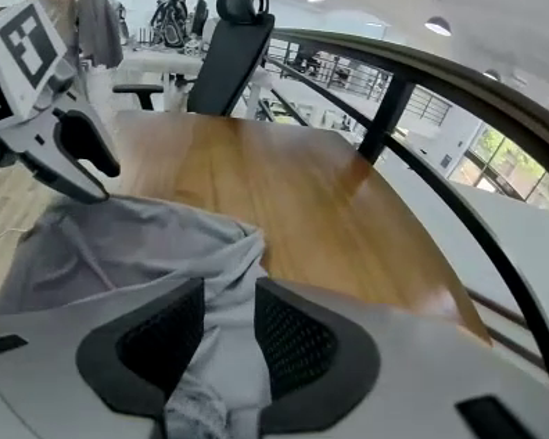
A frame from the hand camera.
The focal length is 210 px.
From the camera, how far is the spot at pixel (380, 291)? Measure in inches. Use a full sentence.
The distance from the camera to the spot at pixel (380, 291) is 9.8 in.
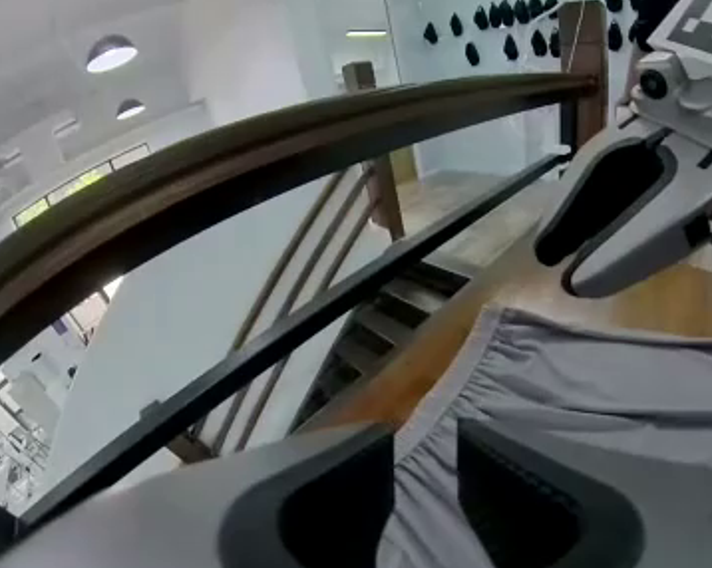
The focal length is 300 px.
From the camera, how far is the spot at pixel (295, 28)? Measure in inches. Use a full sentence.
The distance from the camera to the spot at pixel (295, 28) is 97.2 in.
